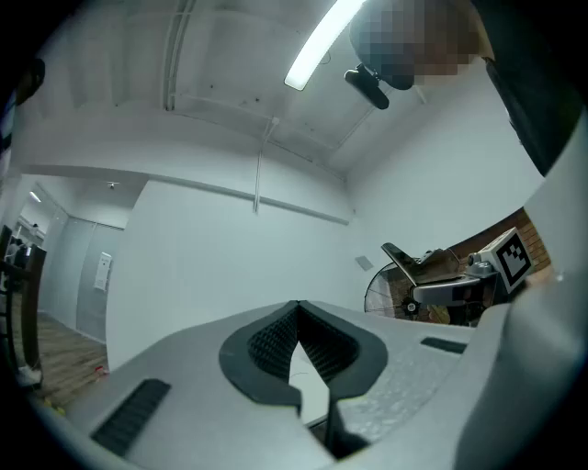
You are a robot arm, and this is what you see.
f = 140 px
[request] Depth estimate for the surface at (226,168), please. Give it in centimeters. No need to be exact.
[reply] Roughly 125 cm from the viewpoint.
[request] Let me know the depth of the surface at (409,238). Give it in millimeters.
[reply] The depth is 1260 mm.
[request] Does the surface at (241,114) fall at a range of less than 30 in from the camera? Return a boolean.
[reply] false
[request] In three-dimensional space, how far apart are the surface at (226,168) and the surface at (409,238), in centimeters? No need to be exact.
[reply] About 206 cm, straight-line.
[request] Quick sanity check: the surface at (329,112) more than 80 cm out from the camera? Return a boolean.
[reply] true
